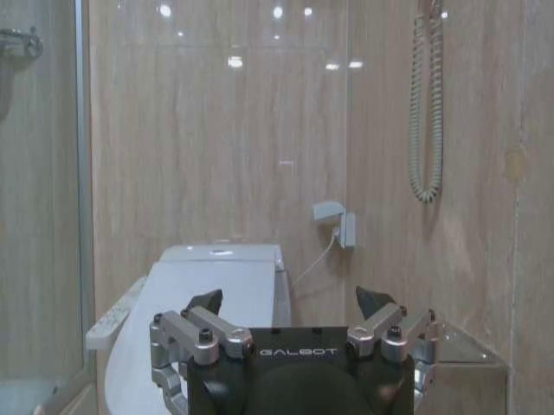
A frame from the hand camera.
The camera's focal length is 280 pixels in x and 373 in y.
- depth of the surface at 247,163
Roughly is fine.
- ~1058 mm.
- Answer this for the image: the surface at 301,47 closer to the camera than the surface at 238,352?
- No.
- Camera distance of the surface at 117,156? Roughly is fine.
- ~1066 mm.
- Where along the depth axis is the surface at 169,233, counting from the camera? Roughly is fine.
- ~1051 mm.
